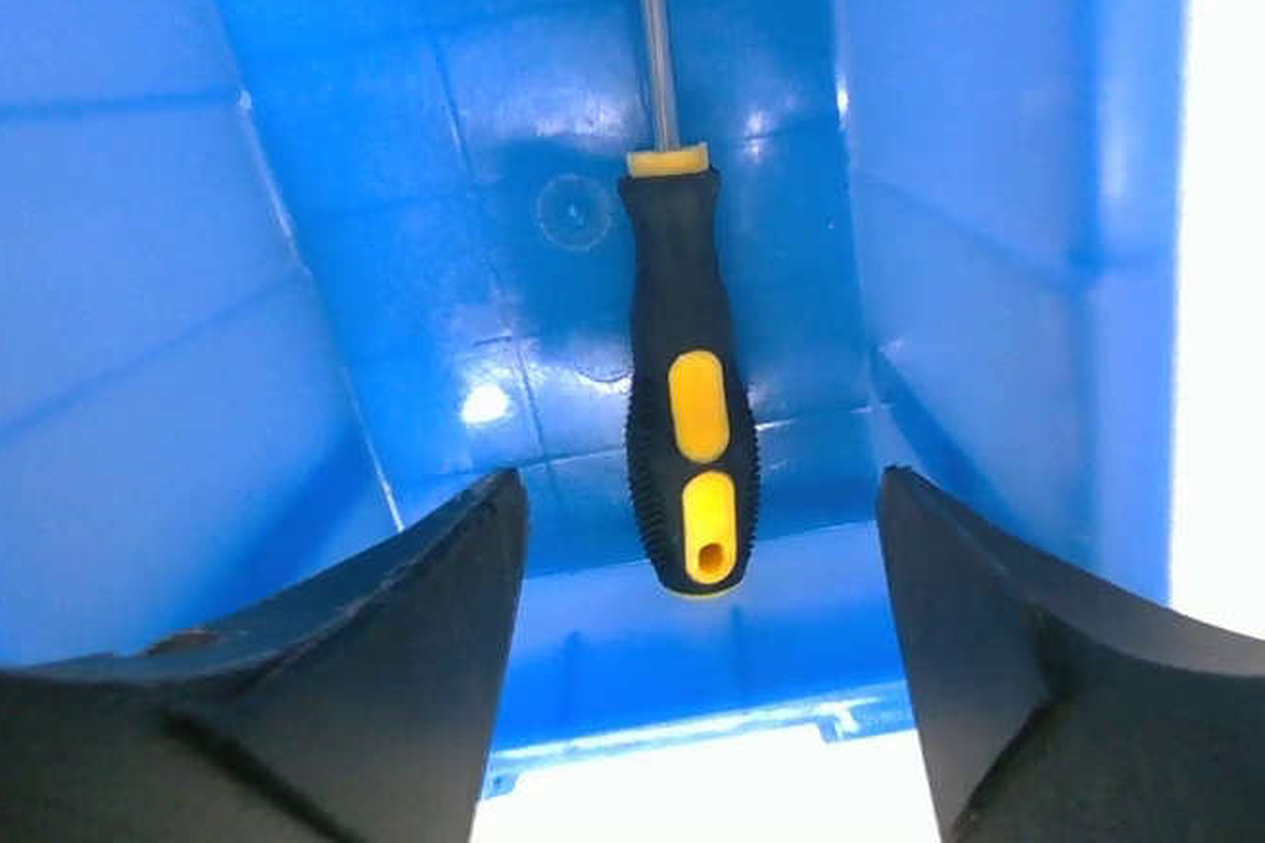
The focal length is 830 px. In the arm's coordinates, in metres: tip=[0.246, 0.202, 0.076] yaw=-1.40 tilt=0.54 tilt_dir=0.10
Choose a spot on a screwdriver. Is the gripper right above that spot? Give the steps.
Screwdriver: pixel (692, 434)
Where the gripper would land: (701, 417)
Error right in the picture ~ -0.002 m
Error up in the picture ~ -0.004 m
Picture right, in the arm's axes = (cos(yaw), sin(yaw)) = (cos(-1.40), sin(-1.40)) = (0.170, -0.985)
Picture up, in the arm's axes = (-sin(yaw), cos(yaw)) = (0.985, 0.170)
Move = error right * picture right + error up * picture up = -0.002 * (0.170, -0.985) + (-0.004) * (0.985, 0.170) = (-0.004, 0.001) m
Goal = tip + move = (0.246, 0.202) + (-0.004, 0.001) = (0.242, 0.203) m
Length of the move = sqrt((-0.004)**2 + 0.001**2) = 0.004 m
Lined up (within 0.02 m)? 0.004 < 0.02, so yes
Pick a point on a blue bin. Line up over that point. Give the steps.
Blue bin: pixel (267, 131)
Where the gripper would land: (701, 417)
Error right in the picture ~ -0.095 m
Error up in the picture ~ 0.060 m
Picture right, in the arm's axes = (cos(yaw), sin(yaw)) = (cos(-1.40), sin(-1.40)) = (0.170, -0.985)
Picture up, in the arm's axes = (-sin(yaw), cos(yaw)) = (0.985, 0.170)
Move = error right * picture right + error up * picture up = -0.095 * (0.170, -0.985) + 0.060 * (0.985, 0.170) = (0.043, 0.104) m
Goal = tip + move = (0.246, 0.202) + (0.043, 0.104) = (0.289, 0.306) m
Length of the move = sqrt(0.043**2 + 0.104**2) = 0.113 m
Lined up before the move (within 0.02 m)? 0.113 >= 0.02, so no
